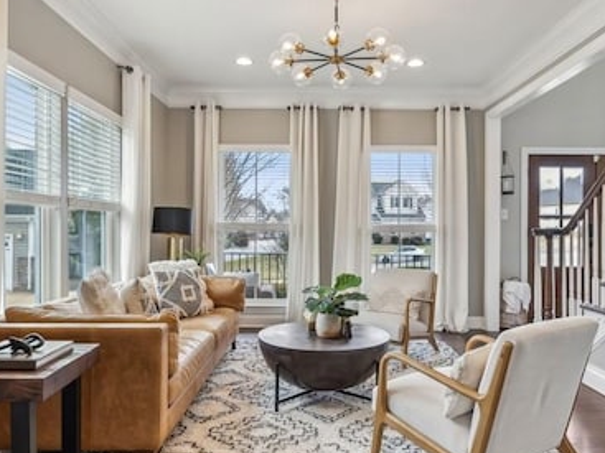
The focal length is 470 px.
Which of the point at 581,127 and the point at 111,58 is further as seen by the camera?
the point at 581,127

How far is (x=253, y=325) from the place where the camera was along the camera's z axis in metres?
5.75

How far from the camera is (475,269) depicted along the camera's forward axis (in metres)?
5.72

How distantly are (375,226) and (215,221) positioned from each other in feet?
6.43

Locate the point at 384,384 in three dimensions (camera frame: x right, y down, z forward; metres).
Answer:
(0.42, 0.81, 2.33)

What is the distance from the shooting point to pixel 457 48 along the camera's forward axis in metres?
4.38

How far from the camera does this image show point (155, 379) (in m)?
2.20

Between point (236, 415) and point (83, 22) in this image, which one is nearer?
point (236, 415)

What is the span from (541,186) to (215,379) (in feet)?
16.5

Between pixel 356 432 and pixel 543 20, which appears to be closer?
pixel 356 432

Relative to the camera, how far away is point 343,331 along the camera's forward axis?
324cm

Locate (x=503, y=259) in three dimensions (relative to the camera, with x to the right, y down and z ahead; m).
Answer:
(2.70, 0.45, 6.15)

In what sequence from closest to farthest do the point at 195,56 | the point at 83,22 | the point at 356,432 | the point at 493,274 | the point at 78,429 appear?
the point at 78,429 → the point at 356,432 → the point at 83,22 → the point at 195,56 → the point at 493,274

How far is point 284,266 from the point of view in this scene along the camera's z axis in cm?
582

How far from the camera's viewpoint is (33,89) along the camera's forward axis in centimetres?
329

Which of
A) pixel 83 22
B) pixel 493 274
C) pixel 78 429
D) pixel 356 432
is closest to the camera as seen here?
pixel 78 429

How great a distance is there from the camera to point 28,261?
129 inches

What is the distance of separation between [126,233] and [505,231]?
186 inches

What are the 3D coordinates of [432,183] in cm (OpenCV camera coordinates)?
(161, -52, 574)

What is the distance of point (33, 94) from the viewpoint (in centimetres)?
329

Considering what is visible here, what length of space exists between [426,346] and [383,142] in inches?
99.4

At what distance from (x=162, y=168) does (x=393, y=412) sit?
437 cm

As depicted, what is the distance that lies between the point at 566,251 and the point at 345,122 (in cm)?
318
